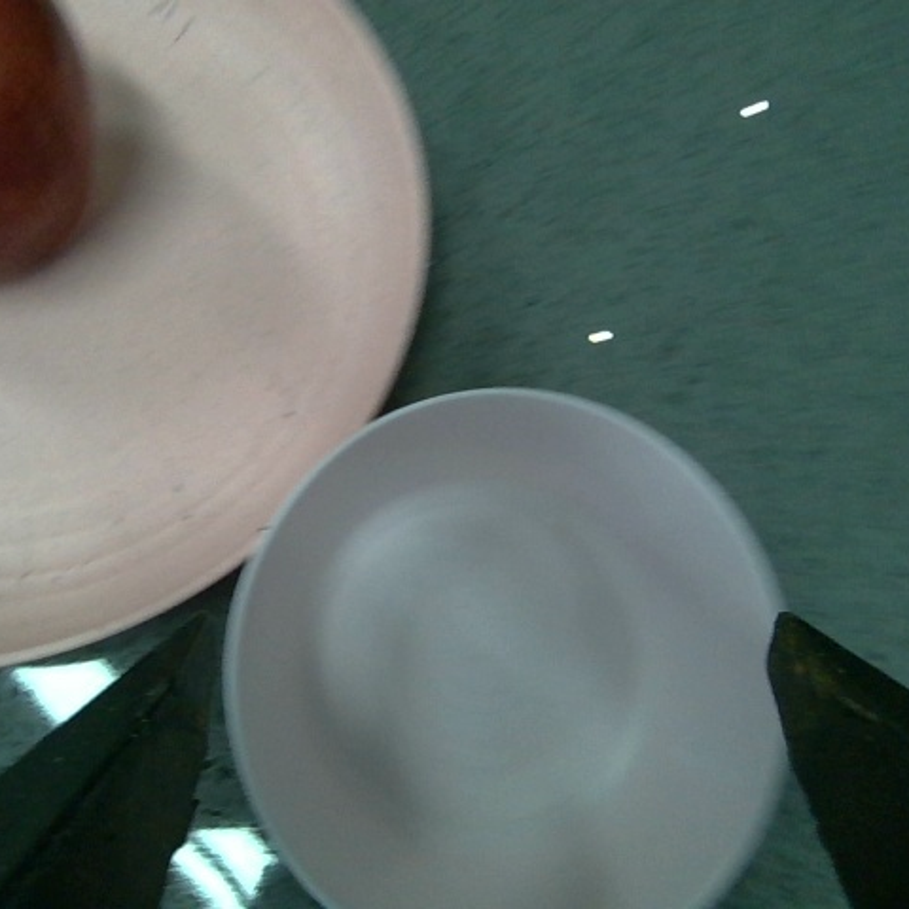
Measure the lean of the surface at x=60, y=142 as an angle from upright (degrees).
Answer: 2 degrees.
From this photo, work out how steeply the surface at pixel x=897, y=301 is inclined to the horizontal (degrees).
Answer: 0 degrees.
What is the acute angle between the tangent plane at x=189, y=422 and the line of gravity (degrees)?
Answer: 85 degrees.
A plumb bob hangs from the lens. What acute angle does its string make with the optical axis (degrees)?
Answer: 19 degrees.
